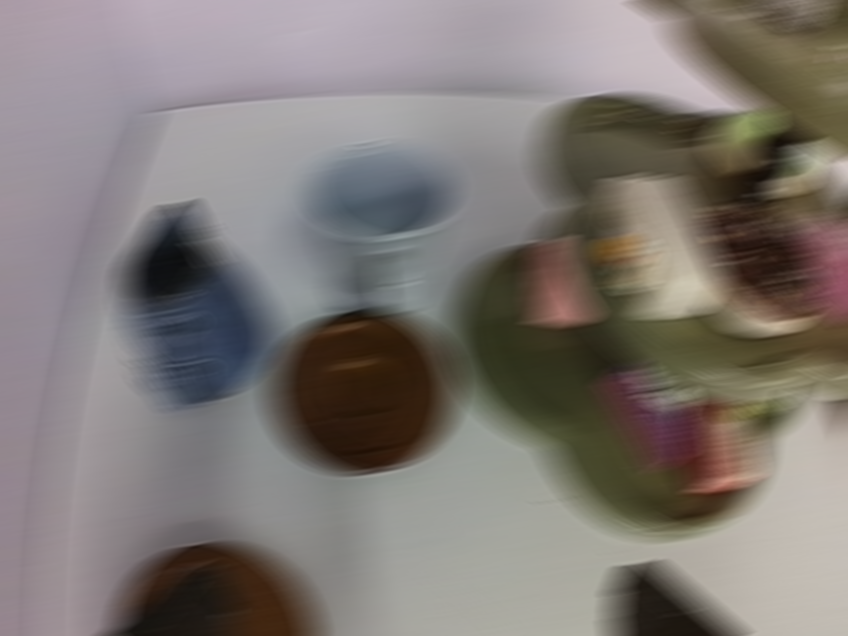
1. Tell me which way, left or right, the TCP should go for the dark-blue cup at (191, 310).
Left.
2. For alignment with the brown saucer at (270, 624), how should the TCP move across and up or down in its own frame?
Left by 8.4 centimeters, down by 15.6 centimeters.
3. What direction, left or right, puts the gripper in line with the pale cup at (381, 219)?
Left.
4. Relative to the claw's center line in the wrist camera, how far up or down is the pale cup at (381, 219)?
Up by 0.8 centimeters.
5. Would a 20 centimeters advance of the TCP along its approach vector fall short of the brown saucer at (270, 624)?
No.
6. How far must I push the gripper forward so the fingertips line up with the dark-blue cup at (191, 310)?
18.0 centimeters.
